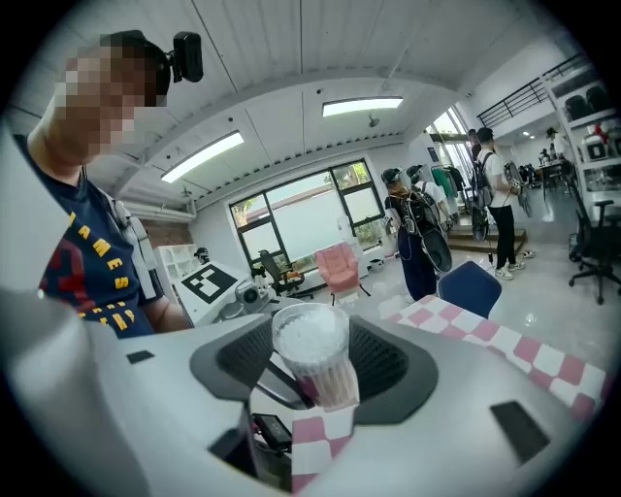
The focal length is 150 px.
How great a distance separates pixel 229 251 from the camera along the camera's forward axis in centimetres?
319.1

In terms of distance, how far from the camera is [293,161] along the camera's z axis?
2966 millimetres

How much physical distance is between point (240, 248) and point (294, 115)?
287.3 centimetres

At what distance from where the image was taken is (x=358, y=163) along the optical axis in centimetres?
333.3

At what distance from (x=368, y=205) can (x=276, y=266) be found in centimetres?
262.3

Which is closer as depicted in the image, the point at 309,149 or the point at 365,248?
the point at 309,149

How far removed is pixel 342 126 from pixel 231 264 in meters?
3.778

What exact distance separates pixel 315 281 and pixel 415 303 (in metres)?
2.734

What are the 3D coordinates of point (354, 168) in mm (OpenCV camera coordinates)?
(1106, -1910, 3341)

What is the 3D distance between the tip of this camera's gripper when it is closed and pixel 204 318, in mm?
97

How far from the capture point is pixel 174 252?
217.8 centimetres

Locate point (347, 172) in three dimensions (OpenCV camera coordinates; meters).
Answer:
(0.928, -1.796, 3.355)

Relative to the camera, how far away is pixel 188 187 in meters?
2.333

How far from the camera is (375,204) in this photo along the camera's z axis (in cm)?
343.1

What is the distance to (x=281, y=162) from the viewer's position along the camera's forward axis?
296.2 centimetres

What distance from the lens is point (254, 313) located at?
0.160 metres

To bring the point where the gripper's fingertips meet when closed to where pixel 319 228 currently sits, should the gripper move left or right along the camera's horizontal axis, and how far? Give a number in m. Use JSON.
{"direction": "right", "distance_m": 0.229}

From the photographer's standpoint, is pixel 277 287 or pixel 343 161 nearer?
pixel 277 287

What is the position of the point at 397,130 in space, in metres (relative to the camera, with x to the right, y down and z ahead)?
(2.117, -2.782, 2.712)

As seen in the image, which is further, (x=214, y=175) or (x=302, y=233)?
(x=302, y=233)

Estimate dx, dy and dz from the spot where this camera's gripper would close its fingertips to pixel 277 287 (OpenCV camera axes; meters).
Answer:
(-0.637, 0.780, 2.614)

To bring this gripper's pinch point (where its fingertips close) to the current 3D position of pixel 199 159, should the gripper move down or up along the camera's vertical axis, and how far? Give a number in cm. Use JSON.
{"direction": "up", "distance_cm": 111.6}

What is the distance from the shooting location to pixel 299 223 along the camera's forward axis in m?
3.452

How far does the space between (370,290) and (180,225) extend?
169.32 inches

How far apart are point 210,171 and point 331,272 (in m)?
2.887
